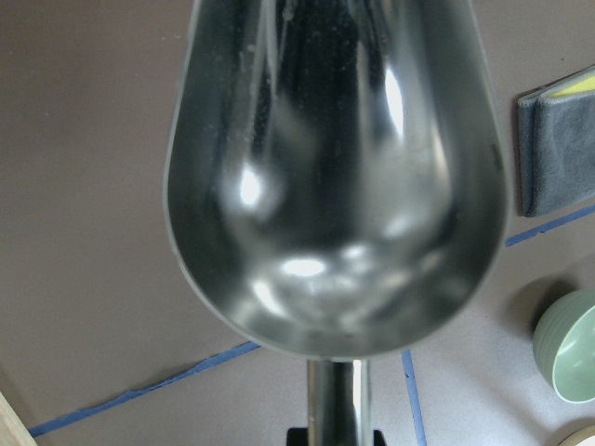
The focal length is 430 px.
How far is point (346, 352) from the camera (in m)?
0.10
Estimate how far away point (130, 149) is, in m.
0.31
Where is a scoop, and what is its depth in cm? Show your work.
Pixel: (336, 190)
Edges: (169, 222), (503, 222)
Size in the image = 503 − 169 = 334 px
Physical size ≈ 8.6 cm
Depth = focal length × physical size / size in the image = 430 × 8.6 / 334 = 11.1 cm
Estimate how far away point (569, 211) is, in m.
0.46
